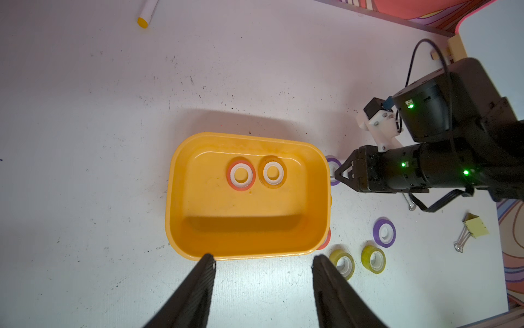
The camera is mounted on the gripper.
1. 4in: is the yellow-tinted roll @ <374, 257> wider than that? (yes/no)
no
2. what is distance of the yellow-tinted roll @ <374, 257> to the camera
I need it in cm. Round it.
The depth is 37cm.
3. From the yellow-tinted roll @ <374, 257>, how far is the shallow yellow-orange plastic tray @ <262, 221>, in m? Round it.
Best guess: 0.24m.
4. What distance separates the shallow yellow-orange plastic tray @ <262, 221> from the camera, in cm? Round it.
33cm or so.
